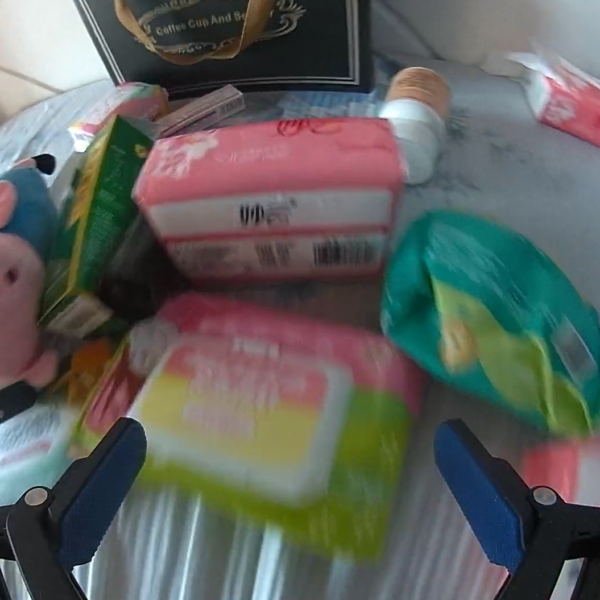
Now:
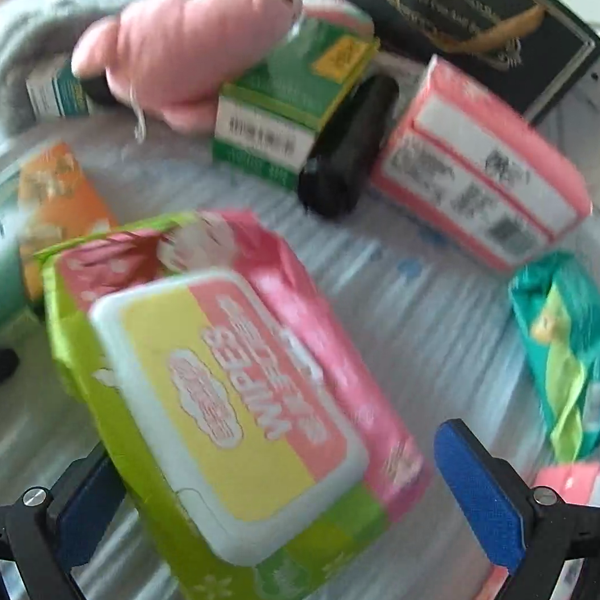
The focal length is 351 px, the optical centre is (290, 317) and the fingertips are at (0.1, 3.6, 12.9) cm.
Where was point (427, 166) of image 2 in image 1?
[210, 255]
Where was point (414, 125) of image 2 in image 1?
[162, 240]
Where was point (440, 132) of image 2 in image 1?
[182, 229]
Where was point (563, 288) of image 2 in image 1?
[445, 271]
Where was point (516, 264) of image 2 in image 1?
[378, 269]
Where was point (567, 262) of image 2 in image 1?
[431, 230]
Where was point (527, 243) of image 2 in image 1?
[364, 250]
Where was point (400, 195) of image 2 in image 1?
[220, 280]
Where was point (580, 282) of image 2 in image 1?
[463, 242]
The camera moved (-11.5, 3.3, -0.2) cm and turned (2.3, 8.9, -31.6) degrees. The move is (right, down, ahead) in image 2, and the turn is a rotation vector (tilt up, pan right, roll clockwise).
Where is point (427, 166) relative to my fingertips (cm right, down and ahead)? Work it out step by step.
Match in image 1: (210, 255)
Lens distortion: too large to triangulate
Depth by eye ≈ 16.1 cm
Right of the camera ≈ 7.2 cm
Down from the camera ≈ -7.9 cm
From the fingertips = (right, down, depth) - fingertips = (7.2, -7.9, 16.1) - (0.1, 3.6, 12.9) = (7.1, -11.5, 3.2) cm
Between the fingers? no
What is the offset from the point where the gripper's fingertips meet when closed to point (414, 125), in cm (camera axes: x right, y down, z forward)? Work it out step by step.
Match in image 1: (162, 240)
Lens distortion: too large to triangulate
Depth by eye ≈ 14.6 cm
Right of the camera ≈ 6.1 cm
Down from the camera ≈ -9.4 cm
From the fingertips = (right, down, depth) - fingertips = (6.1, -9.4, 14.6) - (0.1, 3.6, 12.9) = (6.0, -13.0, 1.7) cm
Between the fingers? no
